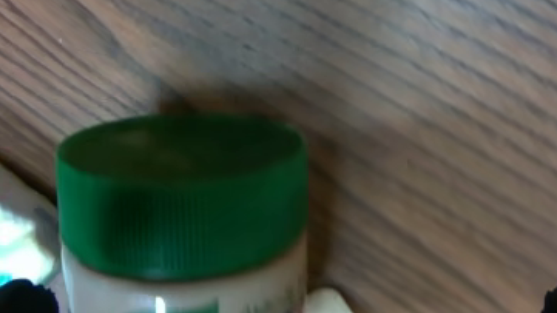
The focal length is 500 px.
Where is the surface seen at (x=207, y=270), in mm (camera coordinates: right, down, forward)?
(-16, 26, 118)

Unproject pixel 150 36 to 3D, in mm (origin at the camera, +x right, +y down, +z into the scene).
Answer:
(-42, -40, 166)

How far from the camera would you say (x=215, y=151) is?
0.132 m

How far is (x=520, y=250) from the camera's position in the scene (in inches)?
6.98

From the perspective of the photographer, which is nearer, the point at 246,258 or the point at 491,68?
the point at 246,258

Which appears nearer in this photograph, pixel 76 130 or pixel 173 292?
pixel 173 292

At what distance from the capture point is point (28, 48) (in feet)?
0.560

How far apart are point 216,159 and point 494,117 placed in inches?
3.78

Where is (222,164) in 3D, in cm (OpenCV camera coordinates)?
(-1.3, 0.2, 12.4)

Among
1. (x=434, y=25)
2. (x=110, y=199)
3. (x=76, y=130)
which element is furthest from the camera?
(x=76, y=130)

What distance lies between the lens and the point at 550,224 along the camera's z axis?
173mm

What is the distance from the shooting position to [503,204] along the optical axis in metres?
0.173

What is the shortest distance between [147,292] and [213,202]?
0.083ft

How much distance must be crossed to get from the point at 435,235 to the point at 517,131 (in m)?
0.046

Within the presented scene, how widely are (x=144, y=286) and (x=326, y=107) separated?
8.2cm

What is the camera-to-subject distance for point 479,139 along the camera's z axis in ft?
0.545

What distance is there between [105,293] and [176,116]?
6.5 cm

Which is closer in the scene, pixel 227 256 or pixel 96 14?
pixel 227 256

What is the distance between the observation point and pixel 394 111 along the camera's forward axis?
0.166 metres

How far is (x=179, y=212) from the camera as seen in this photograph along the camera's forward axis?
0.373 ft

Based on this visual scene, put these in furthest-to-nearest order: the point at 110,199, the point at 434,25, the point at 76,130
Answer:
the point at 76,130, the point at 434,25, the point at 110,199

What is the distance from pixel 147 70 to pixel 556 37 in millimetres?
134

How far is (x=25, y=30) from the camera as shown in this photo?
16.9 centimetres
